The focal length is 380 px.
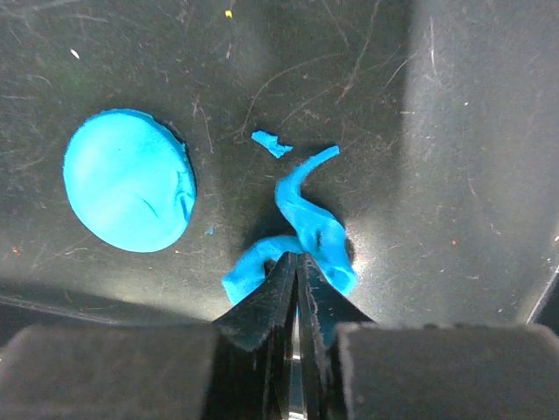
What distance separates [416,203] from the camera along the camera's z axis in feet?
0.531

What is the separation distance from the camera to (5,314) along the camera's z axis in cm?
20.5

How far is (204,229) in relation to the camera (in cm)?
18.0

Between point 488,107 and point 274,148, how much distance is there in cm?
8.6

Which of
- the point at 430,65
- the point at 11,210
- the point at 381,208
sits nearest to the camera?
the point at 430,65

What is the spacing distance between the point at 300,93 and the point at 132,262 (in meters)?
0.117

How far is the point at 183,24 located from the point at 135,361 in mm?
143

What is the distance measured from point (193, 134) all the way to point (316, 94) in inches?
2.14

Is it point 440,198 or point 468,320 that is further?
point 468,320

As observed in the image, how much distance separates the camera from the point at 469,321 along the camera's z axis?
0.182 m

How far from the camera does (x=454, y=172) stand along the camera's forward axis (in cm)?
15.5

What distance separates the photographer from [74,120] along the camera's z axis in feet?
0.546

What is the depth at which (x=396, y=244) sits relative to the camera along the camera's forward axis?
0.171 m

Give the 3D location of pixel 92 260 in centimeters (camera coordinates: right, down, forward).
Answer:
(-9.4, 2.5, 19.4)

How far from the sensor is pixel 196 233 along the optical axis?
18.1cm

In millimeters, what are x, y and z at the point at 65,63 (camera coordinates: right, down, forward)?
(-87, -60, 158)

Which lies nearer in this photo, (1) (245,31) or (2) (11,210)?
(1) (245,31)

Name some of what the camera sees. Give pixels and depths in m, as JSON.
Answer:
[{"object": "blue crumb", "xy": [272, 143], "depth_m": 0.157}]
